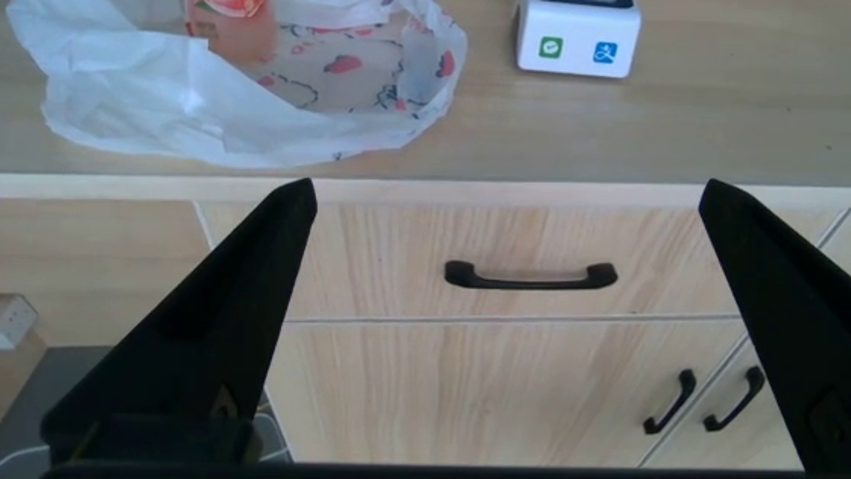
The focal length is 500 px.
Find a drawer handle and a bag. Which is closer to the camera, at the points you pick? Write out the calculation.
Drawer handle: pixel (531, 285), depth ~ 36.3 cm
Bag: pixel (231, 84), depth ~ 23.4 cm
Comparison: 23.4 < 36.3
Closer: bag
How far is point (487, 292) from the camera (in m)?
0.39
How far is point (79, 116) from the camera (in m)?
0.23
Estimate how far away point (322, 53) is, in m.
0.40
